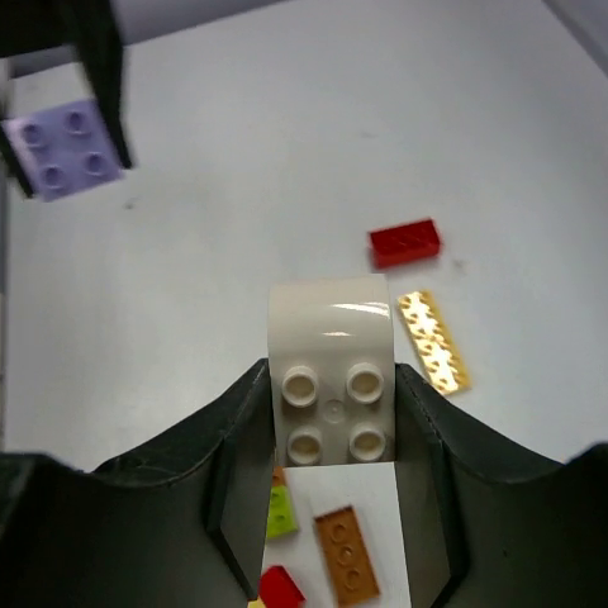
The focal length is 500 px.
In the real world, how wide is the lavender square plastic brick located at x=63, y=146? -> About 0.033 metres
